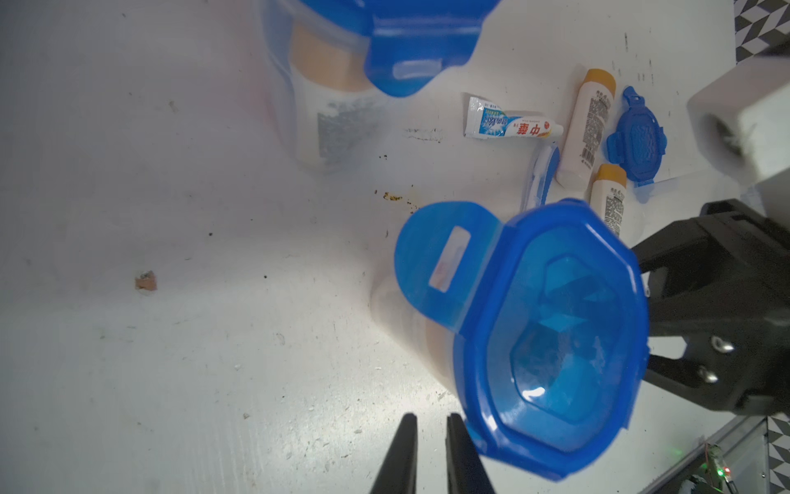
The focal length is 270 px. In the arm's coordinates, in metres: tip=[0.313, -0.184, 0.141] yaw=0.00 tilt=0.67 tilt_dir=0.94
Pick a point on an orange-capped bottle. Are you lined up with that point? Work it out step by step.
Orange-capped bottle: at (317, 85)
Spot straight below the gripper: (350, 346)
Error right in the picture: about -0.035 m
Error up in the picture: about 0.108 m
Picture right, in the arm's axes = (cos(yaw), sin(yaw)) = (cos(0.00), sin(0.00)) = (1.000, 0.000)
Picture up, in the arm's axes = (-sin(yaw), cos(yaw)) = (0.000, 1.000)
Move = error right * picture right + error up * picture up = -0.035 * (1.000, 0.000) + 0.108 * (0.000, 1.000) = (-0.035, 0.108) m
New position = tip + move = (0.313, -0.184) + (-0.035, 0.108) = (0.278, -0.076) m
Length of the move = sqrt((-0.035)^2 + 0.108^2) = 0.114 m
Lined up (within 0.02 m)? 0.114 >= 0.02, so no
